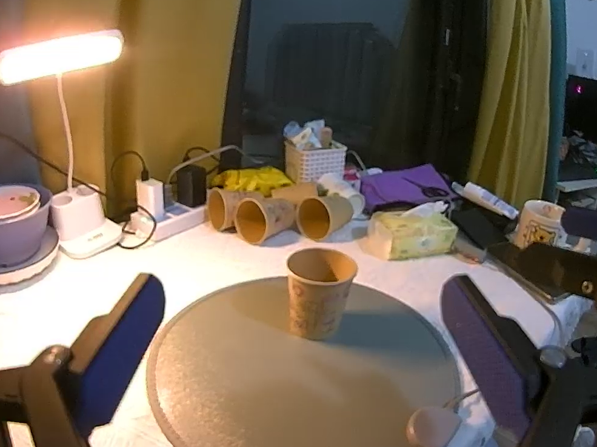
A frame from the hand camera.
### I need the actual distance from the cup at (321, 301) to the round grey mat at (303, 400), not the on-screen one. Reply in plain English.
Around 0.100 m.

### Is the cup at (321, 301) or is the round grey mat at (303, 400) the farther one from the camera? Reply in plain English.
That would be the cup.

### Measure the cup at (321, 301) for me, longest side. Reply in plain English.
Maybe 0.102 m.

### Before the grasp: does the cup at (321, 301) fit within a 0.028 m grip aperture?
No.

